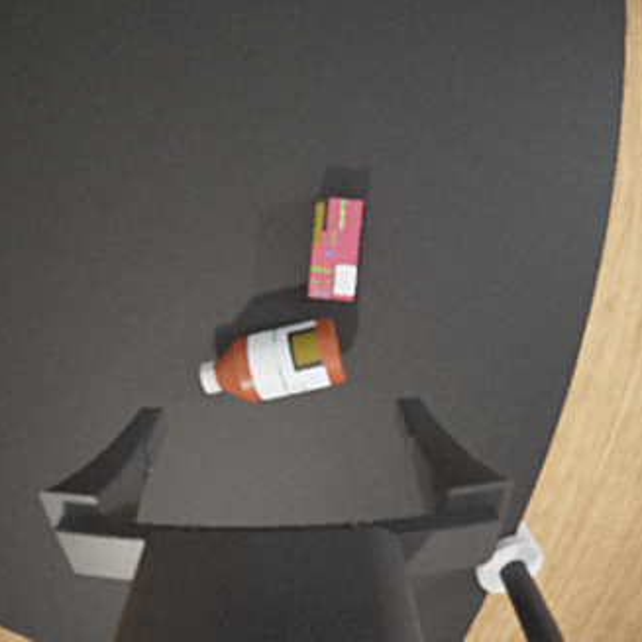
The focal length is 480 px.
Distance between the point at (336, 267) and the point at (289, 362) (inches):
3.8
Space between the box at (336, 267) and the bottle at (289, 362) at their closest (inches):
0.8
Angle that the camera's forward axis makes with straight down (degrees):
13
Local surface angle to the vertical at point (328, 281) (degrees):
90
